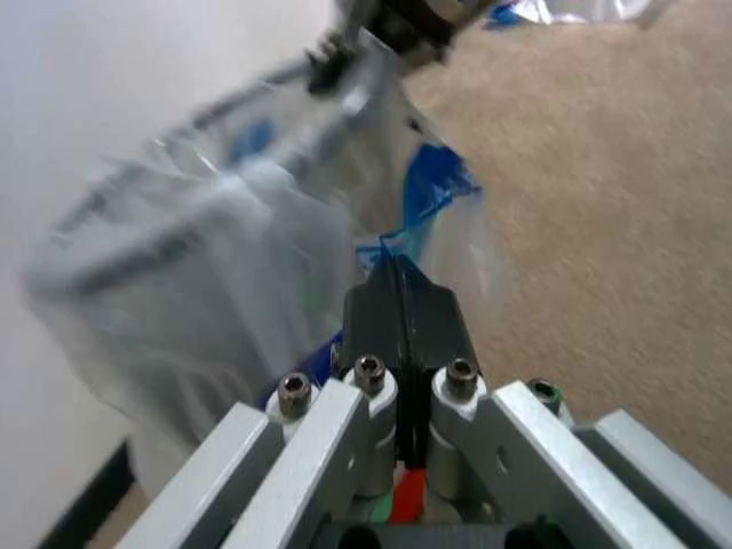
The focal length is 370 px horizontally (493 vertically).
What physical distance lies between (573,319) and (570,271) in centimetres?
6.3

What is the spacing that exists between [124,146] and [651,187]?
2.325 ft

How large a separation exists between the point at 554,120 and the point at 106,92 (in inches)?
27.92

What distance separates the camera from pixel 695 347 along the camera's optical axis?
39.2cm

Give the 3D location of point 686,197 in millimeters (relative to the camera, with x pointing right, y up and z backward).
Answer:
(437, 82, -499)

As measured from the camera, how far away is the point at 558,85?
0.757 meters

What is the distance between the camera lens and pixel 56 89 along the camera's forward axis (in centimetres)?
39.6

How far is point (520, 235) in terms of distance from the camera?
566 millimetres

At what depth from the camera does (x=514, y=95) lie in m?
0.791

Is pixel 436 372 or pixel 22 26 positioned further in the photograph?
pixel 22 26

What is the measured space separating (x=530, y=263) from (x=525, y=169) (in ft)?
0.580

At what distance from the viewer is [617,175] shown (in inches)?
22.19

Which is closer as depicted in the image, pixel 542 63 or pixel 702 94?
pixel 702 94

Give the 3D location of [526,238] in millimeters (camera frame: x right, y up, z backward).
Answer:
(245, 44, -557)

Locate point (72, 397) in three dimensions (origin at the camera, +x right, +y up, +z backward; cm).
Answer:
(-35.9, -11.1, -45.7)

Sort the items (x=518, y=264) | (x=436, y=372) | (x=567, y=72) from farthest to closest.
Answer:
(x=567, y=72) → (x=518, y=264) → (x=436, y=372)

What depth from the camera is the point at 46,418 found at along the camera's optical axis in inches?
17.33

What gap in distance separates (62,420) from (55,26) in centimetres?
33.7

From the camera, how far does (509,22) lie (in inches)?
39.44

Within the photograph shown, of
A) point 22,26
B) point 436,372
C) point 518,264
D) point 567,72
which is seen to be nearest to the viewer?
point 436,372

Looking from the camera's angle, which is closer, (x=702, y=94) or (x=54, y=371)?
(x=54, y=371)

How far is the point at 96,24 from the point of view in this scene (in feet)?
1.352

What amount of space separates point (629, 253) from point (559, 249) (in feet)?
0.266
